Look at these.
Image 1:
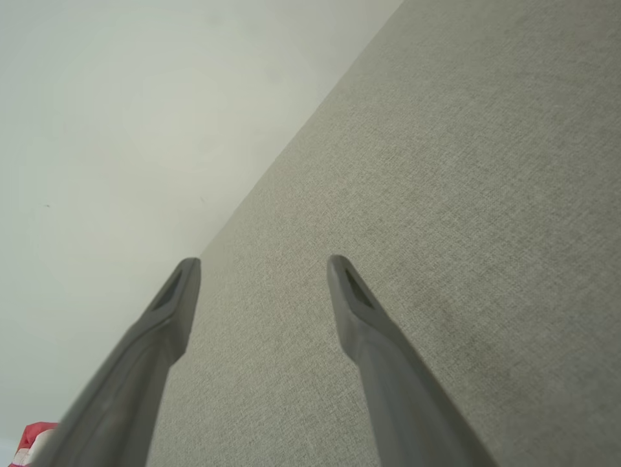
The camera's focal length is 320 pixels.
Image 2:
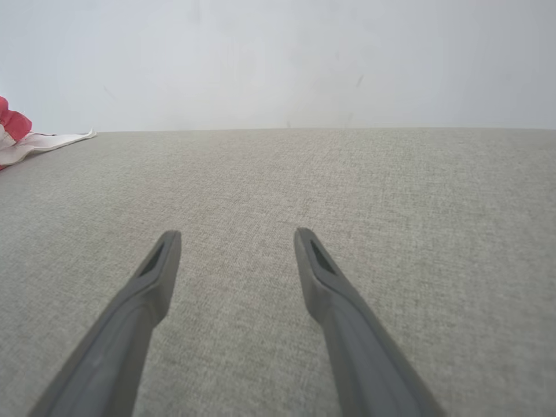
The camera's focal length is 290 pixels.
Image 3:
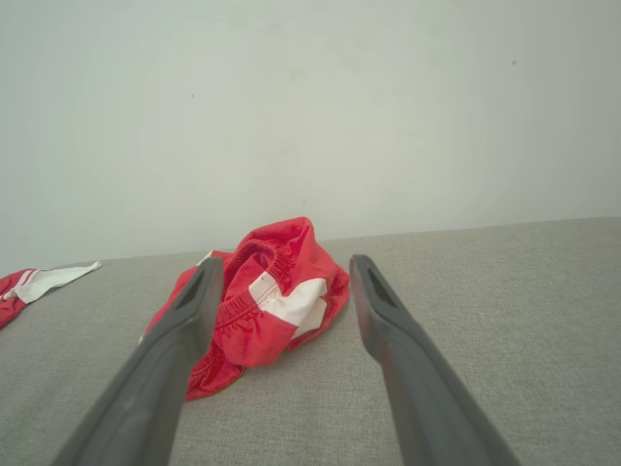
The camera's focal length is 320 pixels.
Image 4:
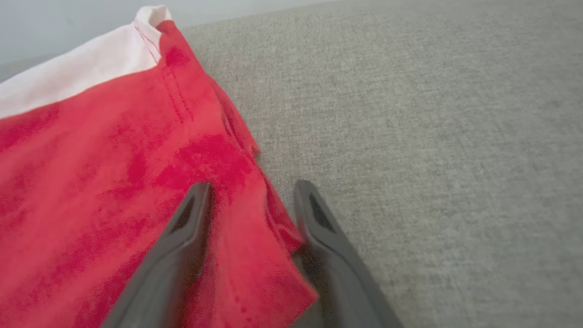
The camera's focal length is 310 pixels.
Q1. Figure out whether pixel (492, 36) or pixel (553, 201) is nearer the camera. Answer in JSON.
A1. {"value": "pixel (553, 201)"}

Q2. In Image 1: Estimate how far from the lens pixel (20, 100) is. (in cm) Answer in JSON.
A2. {"value_cm": 45.4}

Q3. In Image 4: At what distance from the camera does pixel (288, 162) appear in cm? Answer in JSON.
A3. {"value_cm": 10.4}

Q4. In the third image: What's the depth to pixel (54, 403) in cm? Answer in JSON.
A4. {"value_cm": 24.5}

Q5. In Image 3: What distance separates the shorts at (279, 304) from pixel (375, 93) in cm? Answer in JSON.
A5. {"value_cm": 45.2}

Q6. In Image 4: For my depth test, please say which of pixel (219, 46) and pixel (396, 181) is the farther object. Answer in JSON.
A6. {"value": "pixel (219, 46)"}

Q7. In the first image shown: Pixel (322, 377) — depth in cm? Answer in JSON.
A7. {"value_cm": 18.4}

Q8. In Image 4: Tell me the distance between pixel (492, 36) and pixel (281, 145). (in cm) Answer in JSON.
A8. {"value_cm": 11.8}

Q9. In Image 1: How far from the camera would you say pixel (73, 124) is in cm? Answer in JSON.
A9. {"value_cm": 49.5}

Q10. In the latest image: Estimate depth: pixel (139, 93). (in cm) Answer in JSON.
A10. {"value_cm": 14.2}

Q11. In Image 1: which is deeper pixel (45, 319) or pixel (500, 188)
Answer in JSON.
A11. {"value": "pixel (45, 319)"}

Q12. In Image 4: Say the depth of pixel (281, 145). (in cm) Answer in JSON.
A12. {"value_cm": 10.9}

